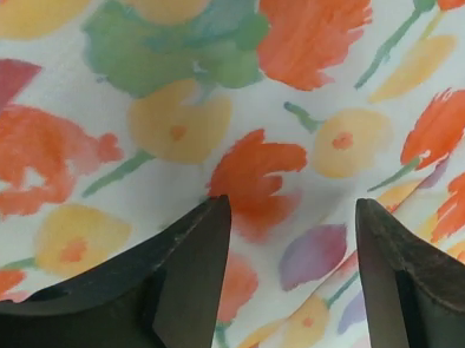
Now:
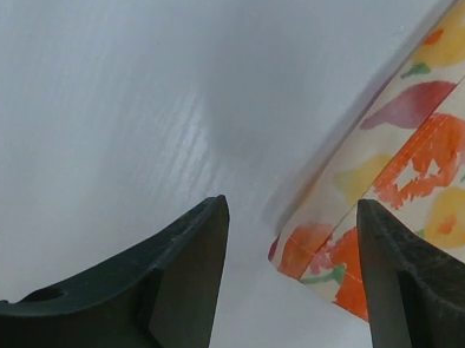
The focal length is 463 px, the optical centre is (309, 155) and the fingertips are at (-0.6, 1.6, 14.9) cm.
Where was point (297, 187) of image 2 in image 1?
out of view
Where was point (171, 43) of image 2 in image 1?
out of view
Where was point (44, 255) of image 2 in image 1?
out of view
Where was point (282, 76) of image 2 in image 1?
out of view
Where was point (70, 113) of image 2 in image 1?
out of view
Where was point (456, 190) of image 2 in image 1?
[78, 208]
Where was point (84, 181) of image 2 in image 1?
out of view
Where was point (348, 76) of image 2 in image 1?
out of view
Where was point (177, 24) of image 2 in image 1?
out of view
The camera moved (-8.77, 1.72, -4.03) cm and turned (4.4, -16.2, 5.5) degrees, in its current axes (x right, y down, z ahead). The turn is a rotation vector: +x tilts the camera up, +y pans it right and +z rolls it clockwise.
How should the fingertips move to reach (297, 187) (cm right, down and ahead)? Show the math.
In image 1: out of view, so can't triangulate
Depth ≈ 19.2 cm
Right of the camera = (x − centre x) × depth / focal length = (297 − 309) × 19.2 / 463 = -0.5 cm
Down from the camera = (y − centre y) × depth / focal length = (187 − 155) × 19.2 / 463 = 1.3 cm
Offset = (right, down, depth) − fingertips = (-0.5, 1.3, 19.2) − (-0.6, 1.6, 14.9) = (0.1, -0.3, 4.3) cm
Between the fingers? no
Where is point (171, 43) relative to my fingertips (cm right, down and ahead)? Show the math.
In image 1: out of view, so can't triangulate
Depth ≈ 17.0 cm
Right of the camera = (x − centre x) × depth / focal length = (171 − 309) × 17.0 / 463 = -5.1 cm
Down from the camera = (y − centre y) × depth / focal length = (43 − 155) × 17.0 / 463 = -4.1 cm
Offset = (right, down, depth) − fingertips = (-5.1, -4.1, 17.0) − (-0.6, 1.6, 14.9) = (-4.5, -5.7, 2.1) cm
Between the fingers? no
